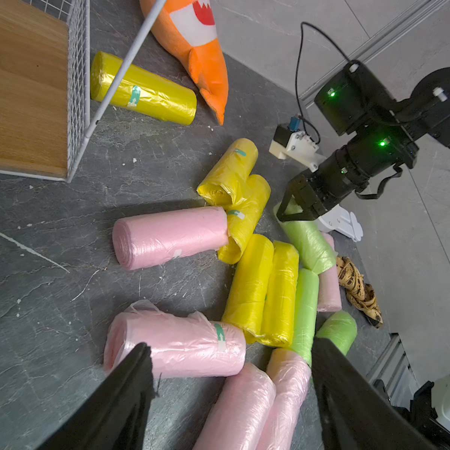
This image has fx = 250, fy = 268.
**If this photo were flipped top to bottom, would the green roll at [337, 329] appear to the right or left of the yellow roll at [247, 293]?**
right

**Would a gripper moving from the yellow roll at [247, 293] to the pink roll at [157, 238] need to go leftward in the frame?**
yes

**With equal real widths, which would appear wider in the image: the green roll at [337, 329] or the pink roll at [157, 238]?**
the pink roll

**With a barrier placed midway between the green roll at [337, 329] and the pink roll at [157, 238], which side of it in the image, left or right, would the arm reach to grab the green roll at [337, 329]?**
right

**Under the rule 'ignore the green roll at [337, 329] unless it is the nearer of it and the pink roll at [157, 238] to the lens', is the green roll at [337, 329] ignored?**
yes

